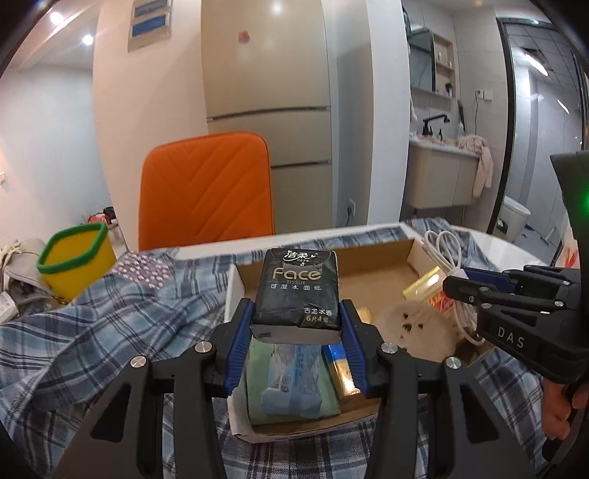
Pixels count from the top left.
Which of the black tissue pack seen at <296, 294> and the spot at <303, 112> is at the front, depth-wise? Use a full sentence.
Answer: In the depth comparison of the black tissue pack seen at <296, 294> and the spot at <303, 112>, the closer one is the black tissue pack seen at <296, 294>.
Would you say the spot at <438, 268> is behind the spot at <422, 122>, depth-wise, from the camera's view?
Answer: Nope.
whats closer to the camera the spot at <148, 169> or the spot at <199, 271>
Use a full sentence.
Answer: In the depth comparison of the spot at <148, 169> and the spot at <199, 271>, the closer one is the spot at <199, 271>.
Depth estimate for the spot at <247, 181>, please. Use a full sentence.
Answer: In camera coordinates, the spot at <247, 181> has a depth of 38.4 cm.
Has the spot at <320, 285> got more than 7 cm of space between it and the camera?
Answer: Yep.
